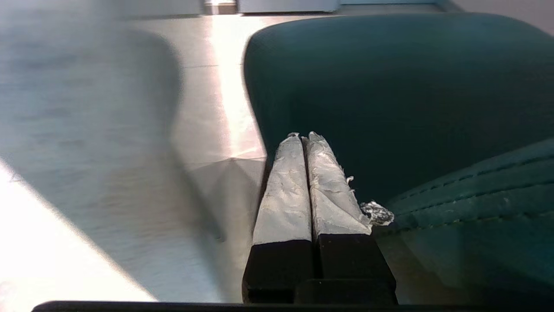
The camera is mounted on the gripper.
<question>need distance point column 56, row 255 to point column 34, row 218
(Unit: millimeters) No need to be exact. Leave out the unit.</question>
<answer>156</answer>
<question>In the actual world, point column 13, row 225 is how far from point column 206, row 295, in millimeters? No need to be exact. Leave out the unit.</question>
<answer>612</answer>
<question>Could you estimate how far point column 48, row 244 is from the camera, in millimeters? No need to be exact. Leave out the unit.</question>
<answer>766</answer>
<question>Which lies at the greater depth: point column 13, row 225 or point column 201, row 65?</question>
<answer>point column 201, row 65</answer>
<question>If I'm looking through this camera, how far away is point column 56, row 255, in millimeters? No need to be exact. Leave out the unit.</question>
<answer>747</answer>
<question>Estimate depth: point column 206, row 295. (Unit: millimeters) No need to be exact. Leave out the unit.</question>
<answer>674</answer>
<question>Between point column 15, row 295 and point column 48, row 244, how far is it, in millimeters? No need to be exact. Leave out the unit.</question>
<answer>131</answer>
